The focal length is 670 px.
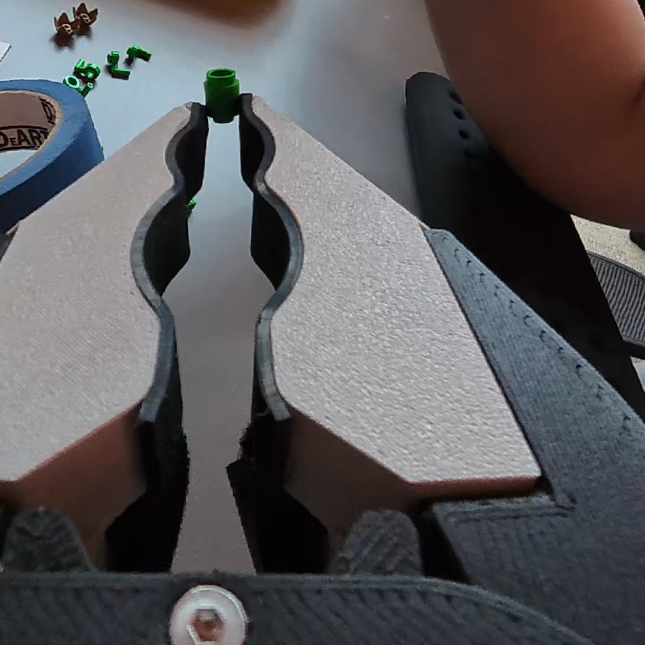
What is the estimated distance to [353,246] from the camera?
9.4 centimetres

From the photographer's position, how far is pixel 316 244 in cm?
9.4

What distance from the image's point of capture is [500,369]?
82 millimetres

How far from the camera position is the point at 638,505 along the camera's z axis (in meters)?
0.073
